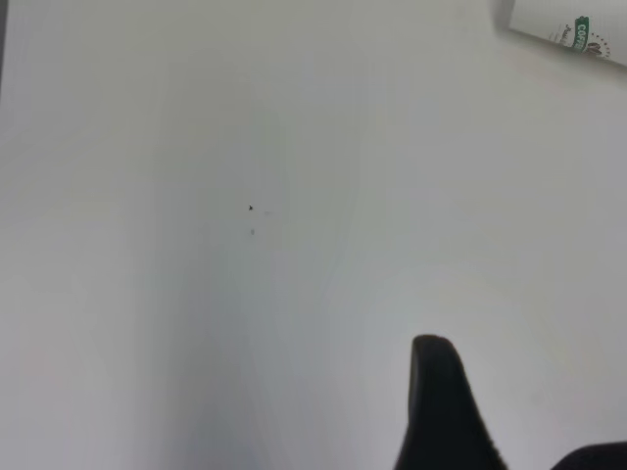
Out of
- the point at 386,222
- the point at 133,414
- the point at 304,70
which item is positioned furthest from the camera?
the point at 304,70

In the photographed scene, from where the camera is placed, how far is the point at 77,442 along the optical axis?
0.465m

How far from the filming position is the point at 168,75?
0.558 m

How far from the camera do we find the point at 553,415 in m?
0.461

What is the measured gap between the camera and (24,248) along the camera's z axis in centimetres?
51.3

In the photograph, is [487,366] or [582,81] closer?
[487,366]

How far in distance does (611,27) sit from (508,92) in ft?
0.347

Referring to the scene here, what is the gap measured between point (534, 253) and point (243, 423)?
0.272 m

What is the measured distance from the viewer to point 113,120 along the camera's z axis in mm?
546

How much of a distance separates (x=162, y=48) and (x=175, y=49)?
1.3cm

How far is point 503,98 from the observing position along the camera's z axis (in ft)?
1.775

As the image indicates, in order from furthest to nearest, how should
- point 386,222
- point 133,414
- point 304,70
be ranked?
point 304,70, point 386,222, point 133,414

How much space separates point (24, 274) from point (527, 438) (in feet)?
1.391

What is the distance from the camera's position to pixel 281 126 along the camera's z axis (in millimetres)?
540

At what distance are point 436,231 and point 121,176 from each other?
0.277 metres

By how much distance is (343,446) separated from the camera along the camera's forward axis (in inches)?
18.08

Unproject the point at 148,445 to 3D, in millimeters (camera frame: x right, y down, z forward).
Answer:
(-131, 156, 463)

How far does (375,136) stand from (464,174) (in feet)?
0.278

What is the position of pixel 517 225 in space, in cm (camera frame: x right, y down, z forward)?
(16.6, -1.4, 50.6)

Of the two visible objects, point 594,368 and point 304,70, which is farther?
point 304,70

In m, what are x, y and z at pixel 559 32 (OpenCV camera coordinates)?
(0.214, -0.187, 0.541)

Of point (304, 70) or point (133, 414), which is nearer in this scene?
point (133, 414)

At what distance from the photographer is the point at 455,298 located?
0.490 meters
